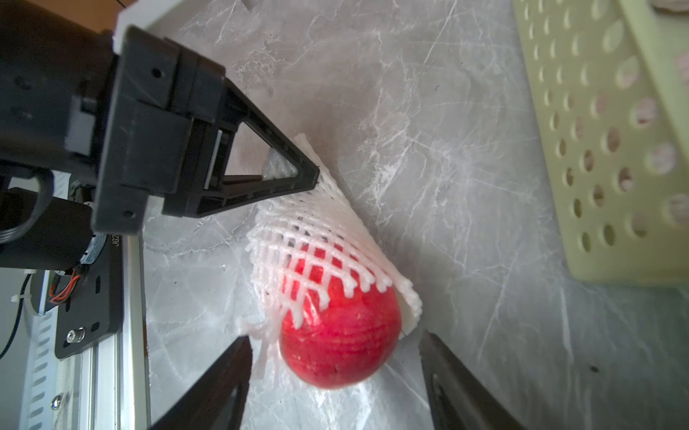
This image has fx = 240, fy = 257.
Q: Which vertical line of a 3x3 composition grid lies farther from the green basket at 601,49: right or left?
Options: right | left
A: left
Q: Would it be wrong to say the part of the green basket at 601,49 is in the right half of the picture?
Options: yes | no
A: no
